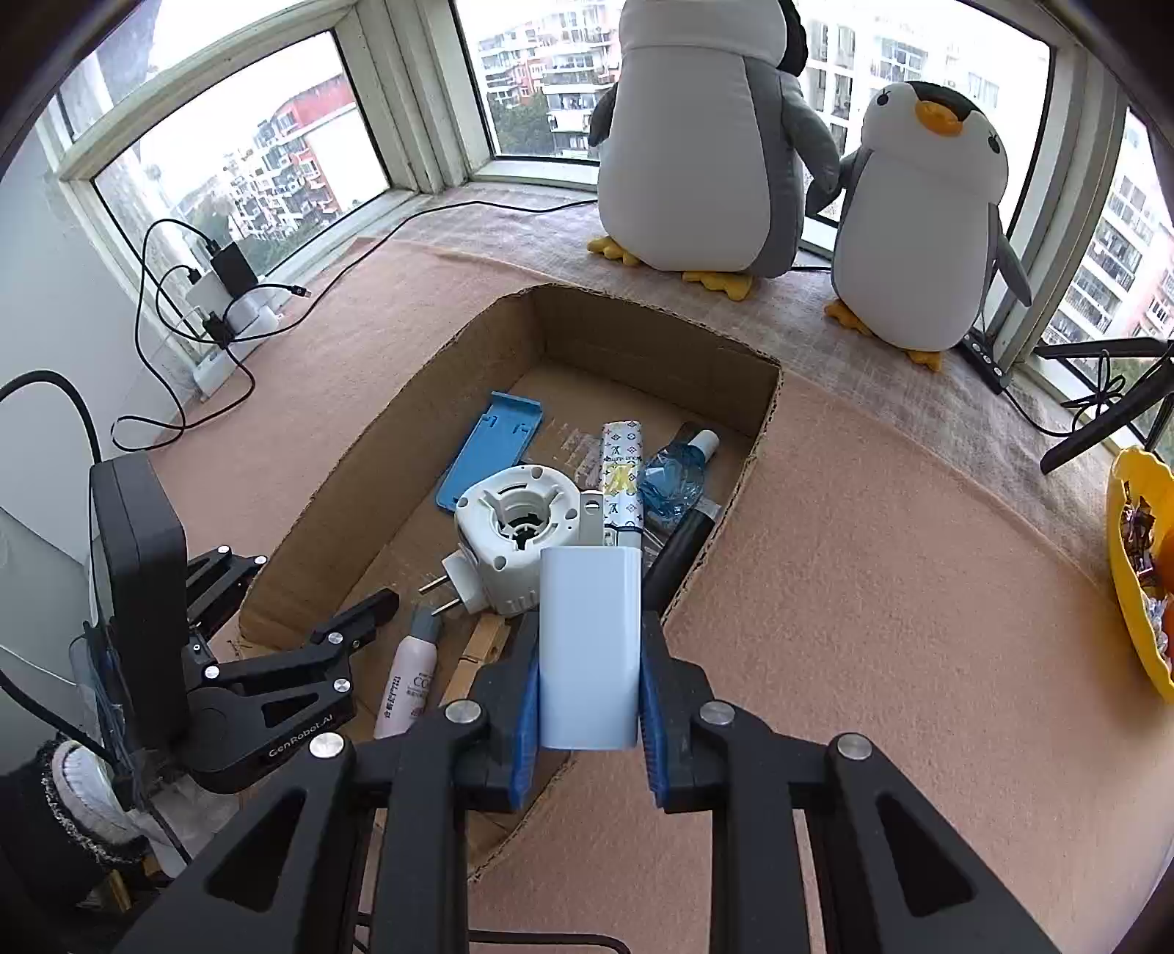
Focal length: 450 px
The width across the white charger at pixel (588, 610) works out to 2cm.
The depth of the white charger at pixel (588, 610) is 10cm.
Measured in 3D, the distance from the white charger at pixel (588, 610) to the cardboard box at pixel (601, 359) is 21cm.
